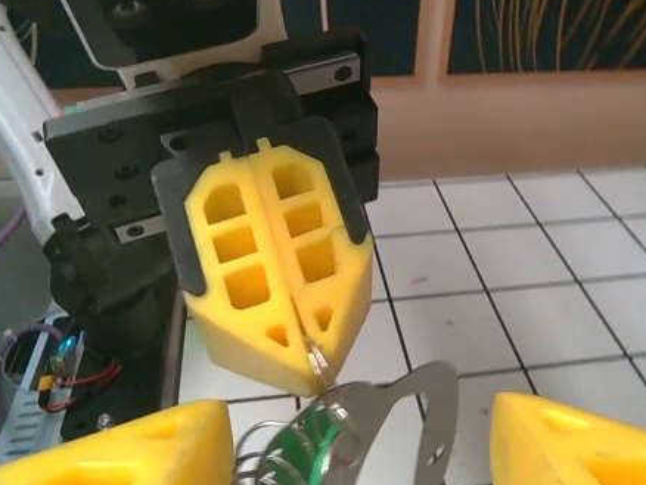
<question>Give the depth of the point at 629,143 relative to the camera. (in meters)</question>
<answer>0.829 m</answer>
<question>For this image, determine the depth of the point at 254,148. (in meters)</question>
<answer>0.159 m</answer>
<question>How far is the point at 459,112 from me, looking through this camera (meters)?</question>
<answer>0.771 m</answer>
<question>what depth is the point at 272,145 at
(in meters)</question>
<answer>0.159 m</answer>
